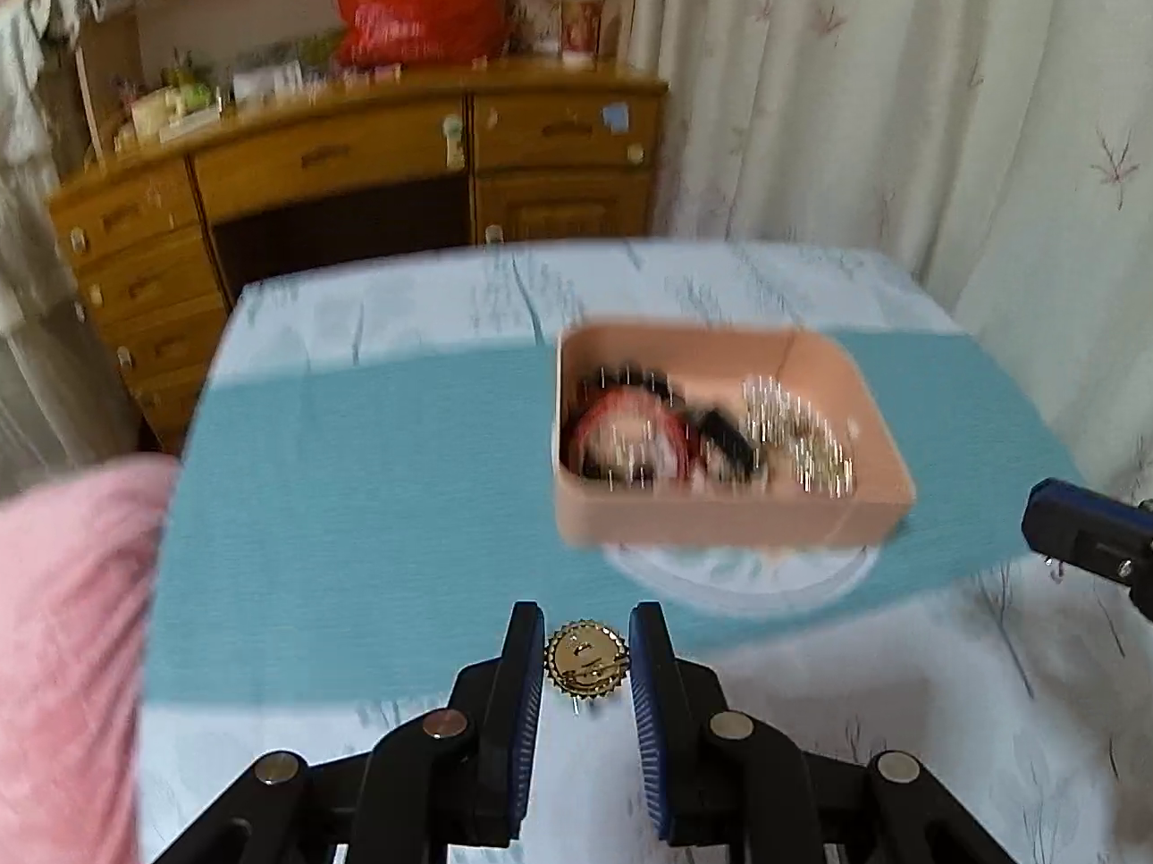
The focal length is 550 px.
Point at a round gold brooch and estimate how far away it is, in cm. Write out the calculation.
Position in the image: (584, 659)
Edge pixels: (570, 622), (604, 698)
Span in pixels = √((604 - 570)² + (698 - 622)²) = 83 px
Physical span ≈ 2.0 cm
Distance = focal length · physical span / span in pixels = 550 · 2.0 / 83 = 13.3 cm
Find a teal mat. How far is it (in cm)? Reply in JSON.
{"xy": [366, 502], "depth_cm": 27.4}
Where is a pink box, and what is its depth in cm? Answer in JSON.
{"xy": [722, 516], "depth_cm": 24.4}
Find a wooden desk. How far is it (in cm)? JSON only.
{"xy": [366, 163], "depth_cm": 76.7}
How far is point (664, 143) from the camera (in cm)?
87.9
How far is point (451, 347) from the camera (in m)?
0.36
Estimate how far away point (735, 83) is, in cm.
63.9
